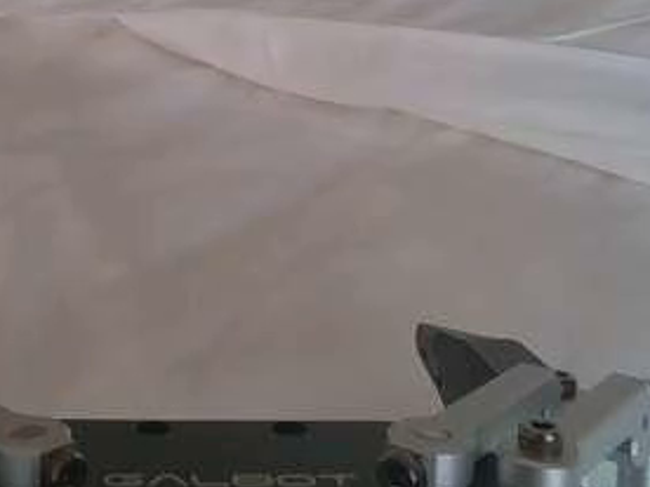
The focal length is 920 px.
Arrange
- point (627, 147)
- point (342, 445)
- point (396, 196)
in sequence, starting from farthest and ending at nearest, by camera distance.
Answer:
point (396, 196) → point (627, 147) → point (342, 445)

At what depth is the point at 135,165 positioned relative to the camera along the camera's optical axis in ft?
1.26

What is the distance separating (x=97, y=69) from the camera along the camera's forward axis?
0.49 metres

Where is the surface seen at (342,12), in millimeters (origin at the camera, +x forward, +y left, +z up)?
(346, -7, 87)

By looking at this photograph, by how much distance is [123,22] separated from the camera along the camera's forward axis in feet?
1.69

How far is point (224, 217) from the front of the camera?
1.109ft

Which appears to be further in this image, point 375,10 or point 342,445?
point 375,10

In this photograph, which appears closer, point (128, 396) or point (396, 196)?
point (128, 396)

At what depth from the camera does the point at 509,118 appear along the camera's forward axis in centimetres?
30.7

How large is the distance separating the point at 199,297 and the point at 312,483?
7.10 inches

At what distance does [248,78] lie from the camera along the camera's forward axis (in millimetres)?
422

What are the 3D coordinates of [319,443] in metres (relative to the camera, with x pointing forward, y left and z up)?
(0.139, 0.001, -0.028)

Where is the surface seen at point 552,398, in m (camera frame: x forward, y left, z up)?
(0.153, -0.034, -0.023)

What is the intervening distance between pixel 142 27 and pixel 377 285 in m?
0.26

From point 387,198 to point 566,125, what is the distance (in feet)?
0.20

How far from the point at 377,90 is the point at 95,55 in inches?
8.73

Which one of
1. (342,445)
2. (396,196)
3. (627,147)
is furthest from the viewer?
(396,196)

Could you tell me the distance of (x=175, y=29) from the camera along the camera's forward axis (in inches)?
17.68

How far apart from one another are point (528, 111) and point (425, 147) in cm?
4.3

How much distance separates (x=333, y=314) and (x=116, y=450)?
15.0cm

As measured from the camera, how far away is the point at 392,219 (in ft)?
1.00

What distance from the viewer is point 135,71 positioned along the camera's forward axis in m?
0.47
